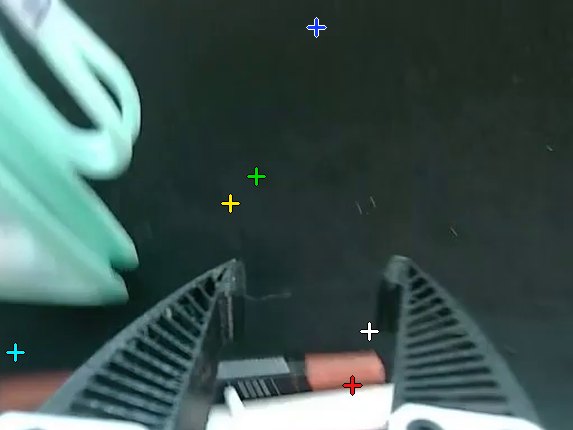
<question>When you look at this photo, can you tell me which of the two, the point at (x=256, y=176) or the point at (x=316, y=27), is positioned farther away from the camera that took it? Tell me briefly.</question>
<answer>The point at (x=316, y=27).</answer>
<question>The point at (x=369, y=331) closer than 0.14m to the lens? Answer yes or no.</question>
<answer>no</answer>
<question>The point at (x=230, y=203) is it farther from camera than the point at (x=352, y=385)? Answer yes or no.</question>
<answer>yes</answer>
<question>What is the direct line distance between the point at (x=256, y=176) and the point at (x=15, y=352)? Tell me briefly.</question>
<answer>I'd say 0.122m.</answer>
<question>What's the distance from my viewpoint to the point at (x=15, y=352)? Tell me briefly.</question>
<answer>The camera is 0.203m from the point at (x=15, y=352).</answer>
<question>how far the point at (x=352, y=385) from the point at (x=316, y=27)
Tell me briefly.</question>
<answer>Looks like 0.183m.</answer>
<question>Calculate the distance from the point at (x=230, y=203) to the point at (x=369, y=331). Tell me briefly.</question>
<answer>Best guess: 0.081m.</answer>
